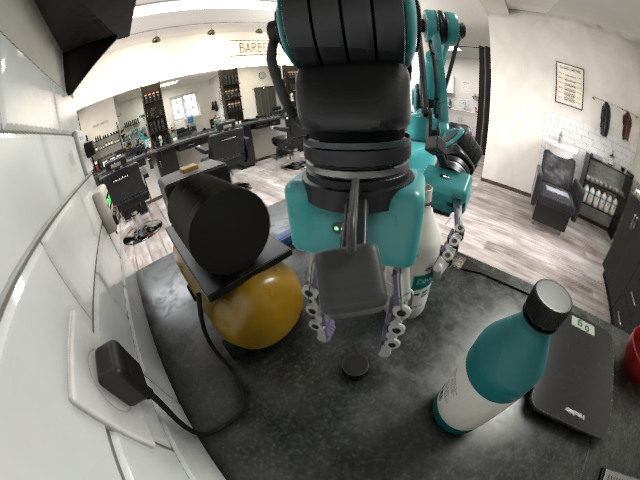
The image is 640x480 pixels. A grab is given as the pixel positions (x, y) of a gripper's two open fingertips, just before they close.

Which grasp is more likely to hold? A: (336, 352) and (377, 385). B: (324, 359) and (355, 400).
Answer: A

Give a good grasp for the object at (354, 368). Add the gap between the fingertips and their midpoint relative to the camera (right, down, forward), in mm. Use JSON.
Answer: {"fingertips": [[334, 368], [376, 370]], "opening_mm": 54, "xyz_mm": [45, 166, 282]}

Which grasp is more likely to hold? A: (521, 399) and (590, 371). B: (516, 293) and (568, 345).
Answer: B

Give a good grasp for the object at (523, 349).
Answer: [[505, 291], [556, 369]]

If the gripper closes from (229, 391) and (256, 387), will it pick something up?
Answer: Yes

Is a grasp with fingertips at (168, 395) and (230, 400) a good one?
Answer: No

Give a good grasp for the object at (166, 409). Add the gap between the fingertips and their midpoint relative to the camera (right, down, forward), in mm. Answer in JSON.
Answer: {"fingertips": [[230, 391], [254, 393]], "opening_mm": 34, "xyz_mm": [-99, 195, 262]}

